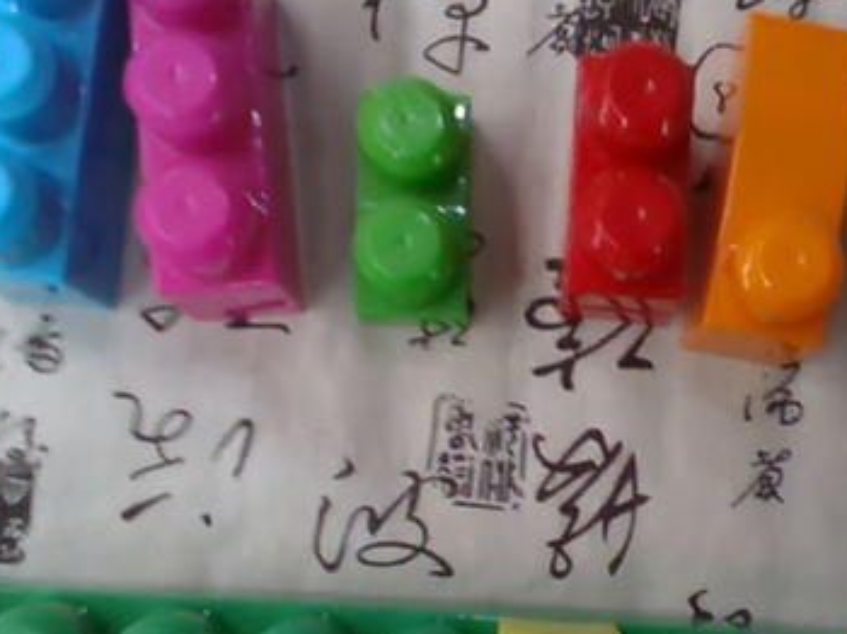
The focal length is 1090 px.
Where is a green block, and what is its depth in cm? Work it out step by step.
Pixel: (415, 117)
Edges: (411, 78), (411, 320)
Size in the image = 320 − 78 = 242 px
Physical size ≈ 6.2 cm
Distance from the camera = focal length × physical size ÷ size in the image = 1090 × 6.2 ÷ 242 = 27.9 cm
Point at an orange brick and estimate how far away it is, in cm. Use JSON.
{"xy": [775, 274], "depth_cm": 26.2}
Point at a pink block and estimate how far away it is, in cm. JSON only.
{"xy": [204, 85], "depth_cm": 25.5}
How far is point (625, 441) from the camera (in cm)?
31.3
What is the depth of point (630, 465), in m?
0.313
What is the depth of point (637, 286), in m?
0.279
